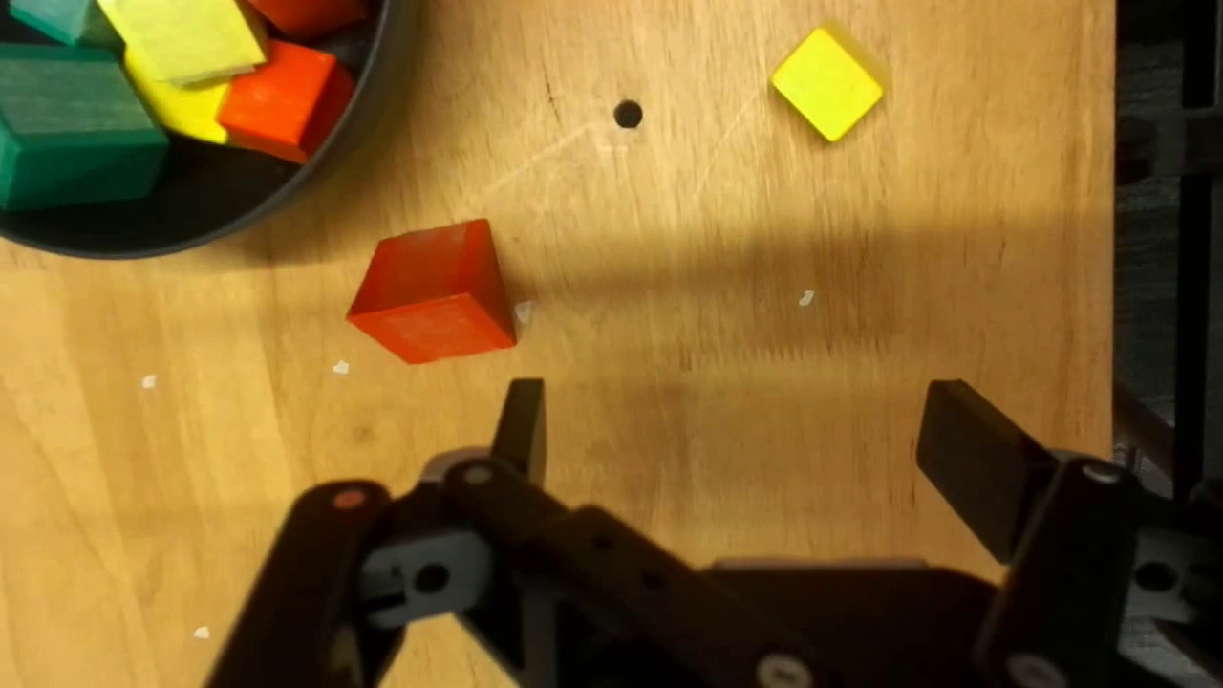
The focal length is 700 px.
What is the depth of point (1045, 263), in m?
0.230
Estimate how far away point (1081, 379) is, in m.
0.236
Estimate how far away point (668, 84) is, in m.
0.231
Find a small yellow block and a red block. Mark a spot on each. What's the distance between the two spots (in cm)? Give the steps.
Small yellow block: pixel (827, 85), depth ≈ 20.7 cm
Red block: pixel (284, 98), depth ≈ 21.7 cm
Offset in the image plane ≈ 16.5 cm
Depth offset = 21.7 − 20.7 = 1.0 cm
Total distance = √(offset in the image plane² + depth offset²) = √(16.5² + 1.0²) = 16.5 cm
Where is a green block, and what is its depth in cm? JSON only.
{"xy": [80, 143], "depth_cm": 19.5}
